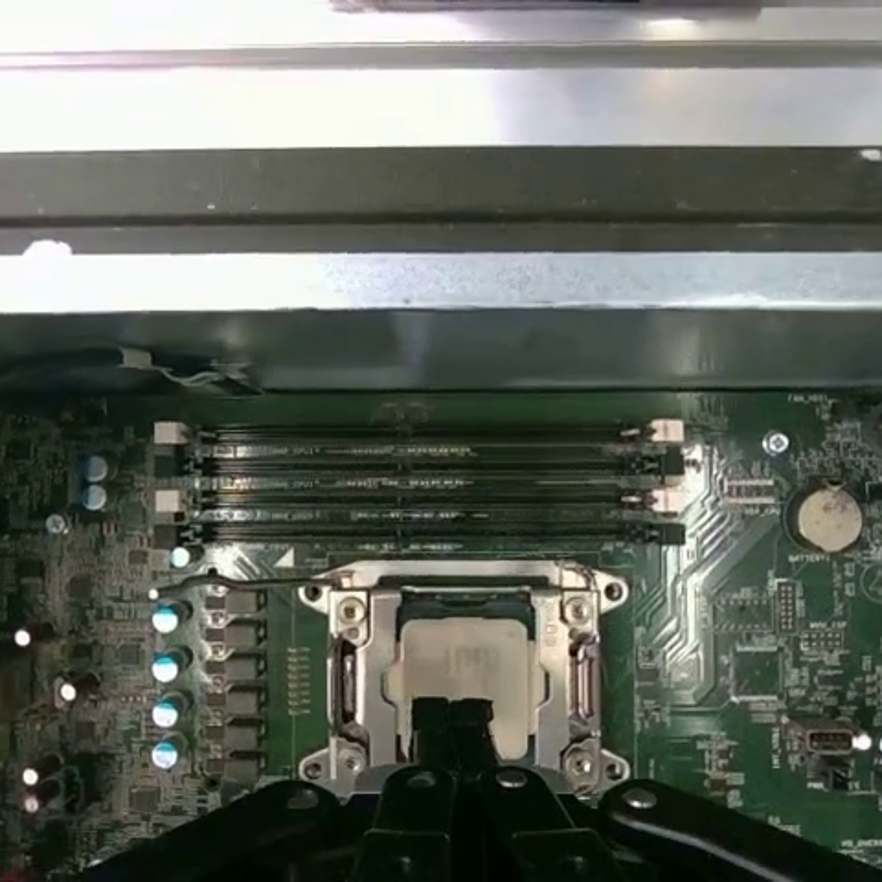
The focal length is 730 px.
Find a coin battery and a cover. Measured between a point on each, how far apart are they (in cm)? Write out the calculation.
Coin battery: pixel (827, 519), depth: about 22.2 cm
Cover: pixel (351, 680), depth: about 22.3 cm
Offset across the image: about 15.4 cm
Depth offset = 22.3 - 22.2 = 0.1 cm
Total distance = sqrt(offset across the image^2 + depth offset^2) = sqrt(15.4^2 + 0.1^2) = 15.4 cm
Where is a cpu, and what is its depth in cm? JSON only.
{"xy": [467, 658], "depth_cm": 22.0}
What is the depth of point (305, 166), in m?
0.08
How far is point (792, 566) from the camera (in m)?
0.23
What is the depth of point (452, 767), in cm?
12.5
